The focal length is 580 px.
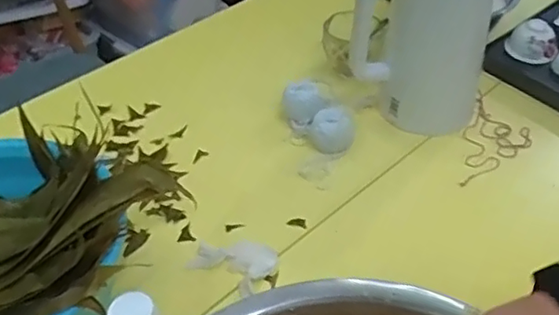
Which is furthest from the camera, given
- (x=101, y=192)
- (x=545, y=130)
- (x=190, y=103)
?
(x=190, y=103)

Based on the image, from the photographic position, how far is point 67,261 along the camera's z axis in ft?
1.88

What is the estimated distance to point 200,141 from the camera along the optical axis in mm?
848

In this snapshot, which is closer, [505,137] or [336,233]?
[336,233]

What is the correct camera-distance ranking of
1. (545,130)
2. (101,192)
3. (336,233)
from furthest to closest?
(545,130), (336,233), (101,192)

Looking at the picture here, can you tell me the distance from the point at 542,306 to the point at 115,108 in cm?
72.3

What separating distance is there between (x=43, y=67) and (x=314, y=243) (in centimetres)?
120.2

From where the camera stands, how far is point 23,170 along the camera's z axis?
71.0 centimetres

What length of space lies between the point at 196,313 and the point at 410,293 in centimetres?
25.6

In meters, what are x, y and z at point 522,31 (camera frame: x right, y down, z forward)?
(0.372, -0.193, 0.858)

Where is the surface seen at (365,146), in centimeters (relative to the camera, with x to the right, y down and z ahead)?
(12.0, -1.5, 78.8)

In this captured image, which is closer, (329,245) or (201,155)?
(329,245)

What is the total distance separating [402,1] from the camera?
2.412 ft

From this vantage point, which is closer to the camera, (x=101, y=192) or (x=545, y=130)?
(x=101, y=192)

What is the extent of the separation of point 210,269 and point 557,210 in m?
0.47

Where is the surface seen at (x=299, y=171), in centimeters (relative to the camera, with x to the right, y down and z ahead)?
(2.9, 2.0, 79.4)

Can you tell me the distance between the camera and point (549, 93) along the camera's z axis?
0.82 meters

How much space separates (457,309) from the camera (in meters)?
0.50

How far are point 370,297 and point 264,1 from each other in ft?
2.13

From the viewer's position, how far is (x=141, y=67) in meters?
0.93

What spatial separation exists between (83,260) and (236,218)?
9.06 inches

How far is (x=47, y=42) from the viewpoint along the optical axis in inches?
70.16

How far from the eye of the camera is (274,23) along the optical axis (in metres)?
1.02
